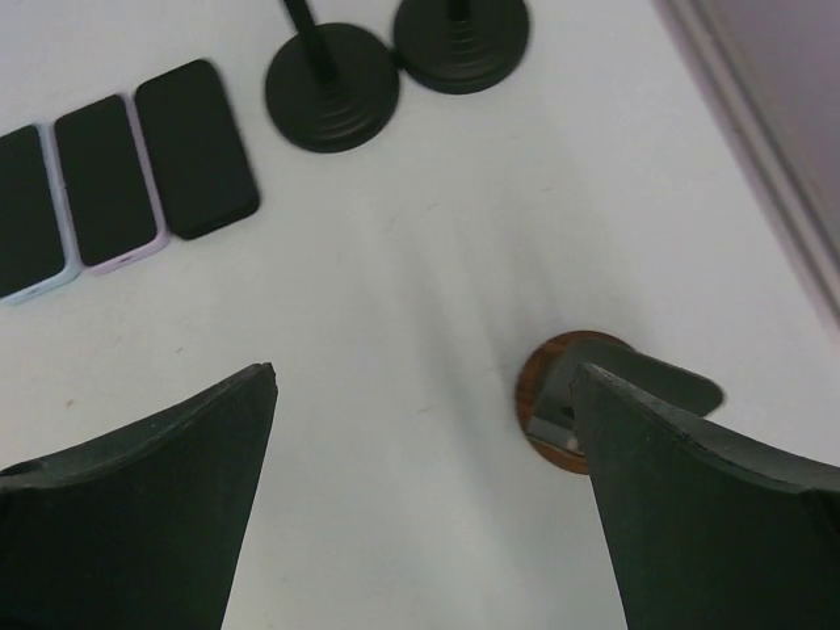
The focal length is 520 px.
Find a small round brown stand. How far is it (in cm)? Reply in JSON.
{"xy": [570, 460], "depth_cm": 32.5}
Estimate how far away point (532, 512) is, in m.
0.33
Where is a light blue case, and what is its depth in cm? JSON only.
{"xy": [71, 269], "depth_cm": 39.6}
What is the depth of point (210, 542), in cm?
10.7
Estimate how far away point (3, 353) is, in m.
0.39
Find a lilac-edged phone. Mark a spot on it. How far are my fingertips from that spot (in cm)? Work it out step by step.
Where the fingertips would meet: at (421, 377), depth ~ 14.9 cm
Lilac-edged phone: at (106, 171), depth ~ 40.4 cm
Ahead = object depth - fingertip depth = 40.4 - 14.9 = 25.5 cm
Right of the fingertips ~ -25.3 cm
Down from the fingertips ~ -13.4 cm
Total distance = sqrt(ahead**2 + right**2 + down**2) = sqrt(25.5**2 + (-25.3)**2 + (-13.4)**2) = 38.3 cm
